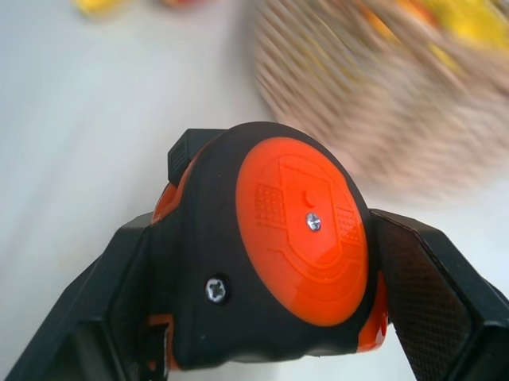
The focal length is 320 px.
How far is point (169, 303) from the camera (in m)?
0.07
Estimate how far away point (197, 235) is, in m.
0.07
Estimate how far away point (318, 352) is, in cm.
7.2
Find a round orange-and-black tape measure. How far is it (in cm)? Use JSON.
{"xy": [274, 257], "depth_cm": 7.4}
